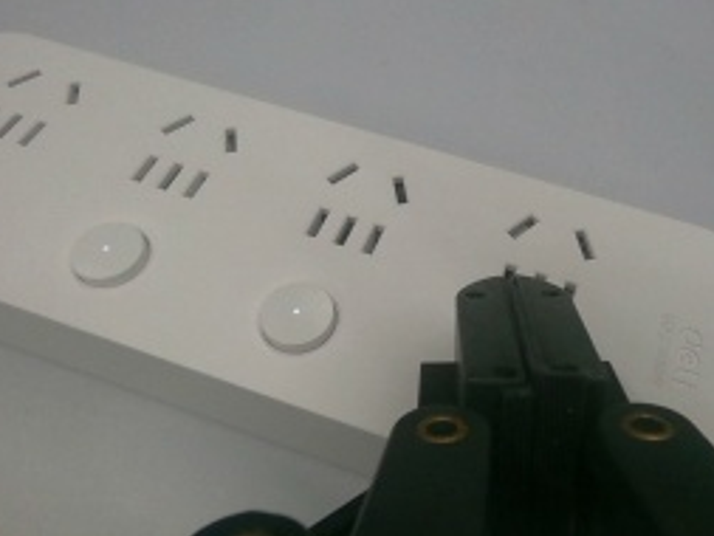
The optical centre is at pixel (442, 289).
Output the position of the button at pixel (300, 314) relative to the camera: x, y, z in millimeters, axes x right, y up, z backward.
(-27, -5, -117)
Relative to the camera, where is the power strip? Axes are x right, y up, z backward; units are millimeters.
(-48, 9, -126)
